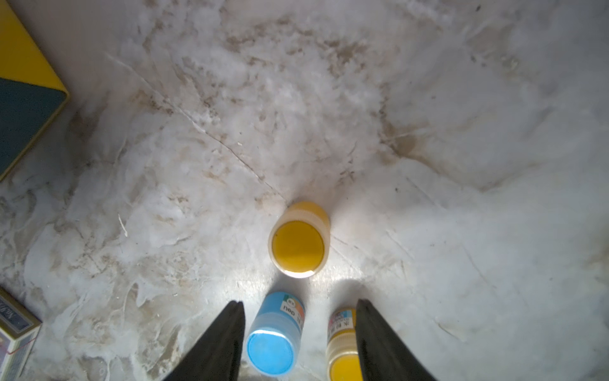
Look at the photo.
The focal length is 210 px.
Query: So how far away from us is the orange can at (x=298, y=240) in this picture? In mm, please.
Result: 114 millimetres
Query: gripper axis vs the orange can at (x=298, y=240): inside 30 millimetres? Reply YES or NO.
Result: YES
